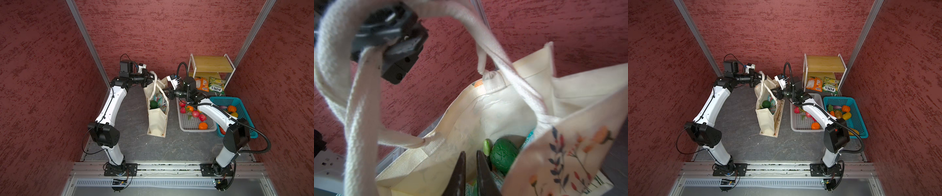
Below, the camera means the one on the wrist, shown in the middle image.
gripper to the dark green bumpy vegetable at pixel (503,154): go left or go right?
right

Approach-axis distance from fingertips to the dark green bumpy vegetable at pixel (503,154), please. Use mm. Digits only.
100

